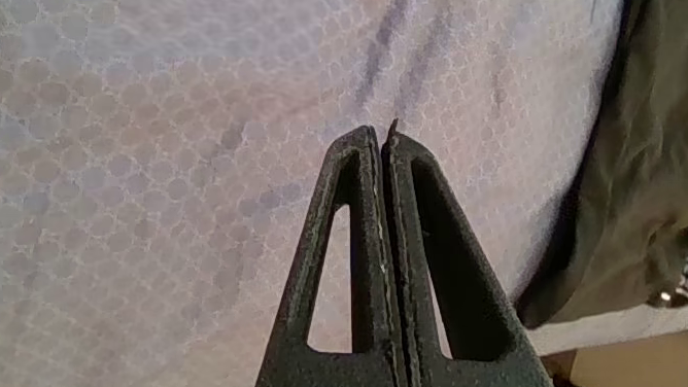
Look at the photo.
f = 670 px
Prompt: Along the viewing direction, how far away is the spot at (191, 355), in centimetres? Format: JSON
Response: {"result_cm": 24.7}

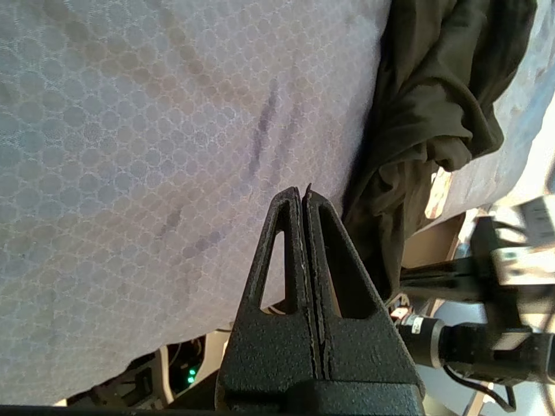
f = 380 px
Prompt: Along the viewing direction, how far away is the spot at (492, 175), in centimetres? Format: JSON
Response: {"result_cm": 85.4}

